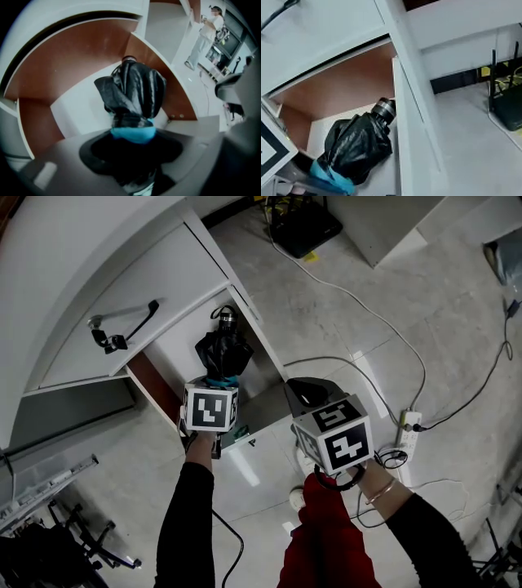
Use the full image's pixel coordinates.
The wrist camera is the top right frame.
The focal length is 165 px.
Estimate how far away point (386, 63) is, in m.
0.25
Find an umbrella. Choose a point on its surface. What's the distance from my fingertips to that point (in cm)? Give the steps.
Where the fingertips would meet: pixel (376, 193), depth: about 10.7 cm
Umbrella: pixel (354, 143), depth: about 20.8 cm
Forward = object depth - fingertip depth = 20.8 - 10.7 = 10.1 cm
Right of the fingertips: about -3.4 cm
Down from the fingertips: about -1.7 cm
Distance = sqrt(forward^2 + right^2 + down^2) = sqrt(10.1^2 + (-3.4)^2 + (-1.7)^2) = 10.8 cm
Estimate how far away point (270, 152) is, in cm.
12.1
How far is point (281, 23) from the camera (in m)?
0.21
